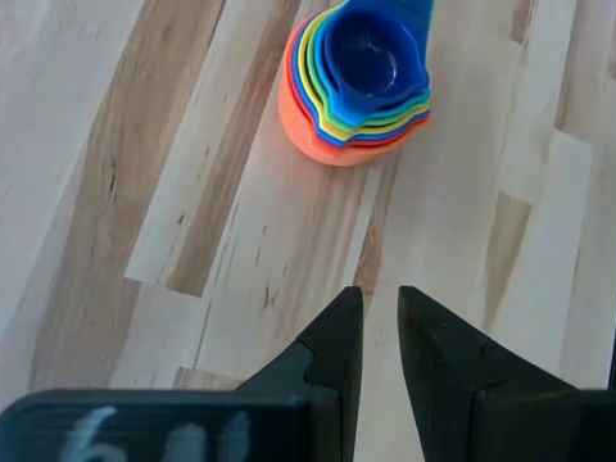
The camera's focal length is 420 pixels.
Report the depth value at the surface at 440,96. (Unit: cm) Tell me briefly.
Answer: About 30.1 centimeters.
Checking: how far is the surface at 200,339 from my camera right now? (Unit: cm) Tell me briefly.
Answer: Depth: 24.9 centimeters.
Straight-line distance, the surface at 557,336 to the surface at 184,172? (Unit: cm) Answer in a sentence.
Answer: My estimate is 29.3 centimeters.
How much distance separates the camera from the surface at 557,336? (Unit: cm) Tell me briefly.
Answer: Estimated at 30.0 centimeters.
